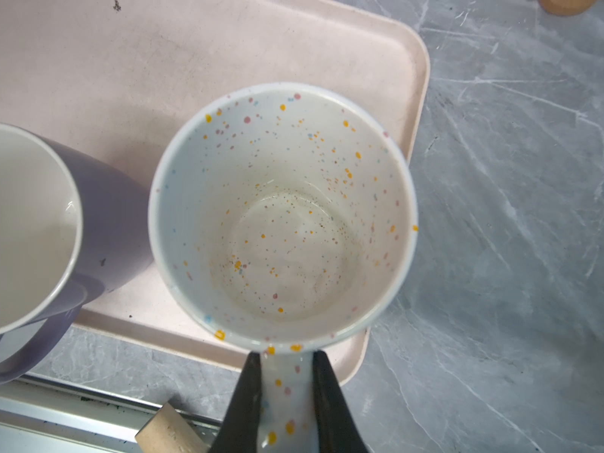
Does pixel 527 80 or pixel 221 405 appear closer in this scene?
pixel 221 405

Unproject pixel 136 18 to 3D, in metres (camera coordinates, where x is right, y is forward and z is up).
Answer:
(-0.132, 0.194, 0.155)

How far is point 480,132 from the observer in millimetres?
215

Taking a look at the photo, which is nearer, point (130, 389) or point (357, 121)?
point (357, 121)

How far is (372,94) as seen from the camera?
8.05 inches

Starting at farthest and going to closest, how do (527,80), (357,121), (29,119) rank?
(527,80)
(29,119)
(357,121)

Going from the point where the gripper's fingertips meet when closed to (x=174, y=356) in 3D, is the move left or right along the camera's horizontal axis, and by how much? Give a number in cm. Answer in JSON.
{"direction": "left", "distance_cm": 9.4}

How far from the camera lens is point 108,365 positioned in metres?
0.193

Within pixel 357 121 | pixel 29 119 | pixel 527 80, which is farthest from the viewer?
pixel 527 80

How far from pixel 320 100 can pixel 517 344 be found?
24.6 cm

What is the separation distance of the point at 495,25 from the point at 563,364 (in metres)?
0.269

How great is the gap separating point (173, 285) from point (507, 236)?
0.250 metres

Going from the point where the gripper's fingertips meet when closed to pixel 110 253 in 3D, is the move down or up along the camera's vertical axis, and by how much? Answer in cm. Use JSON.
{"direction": "up", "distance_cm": 3.5}

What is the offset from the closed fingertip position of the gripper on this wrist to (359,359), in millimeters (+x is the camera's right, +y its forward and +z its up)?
(46, 95, -43)

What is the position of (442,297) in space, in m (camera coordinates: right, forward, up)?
(0.113, 0.210, -0.053)

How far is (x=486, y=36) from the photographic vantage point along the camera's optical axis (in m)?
0.216

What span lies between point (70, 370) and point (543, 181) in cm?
40.3

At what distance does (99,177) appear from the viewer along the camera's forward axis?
0.419 ft

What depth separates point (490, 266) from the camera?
0.213 metres

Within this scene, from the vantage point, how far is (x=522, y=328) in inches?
8.43

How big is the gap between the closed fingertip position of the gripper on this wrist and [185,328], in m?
0.132

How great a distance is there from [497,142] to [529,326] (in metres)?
0.143

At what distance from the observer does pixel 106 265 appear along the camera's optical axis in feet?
0.423

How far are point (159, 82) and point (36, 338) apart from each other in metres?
0.183

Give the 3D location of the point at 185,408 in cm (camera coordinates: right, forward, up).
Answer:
(-9.0, 19.6, -13.1)

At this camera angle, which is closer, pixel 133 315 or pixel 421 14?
pixel 133 315

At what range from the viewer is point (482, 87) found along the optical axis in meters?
0.215
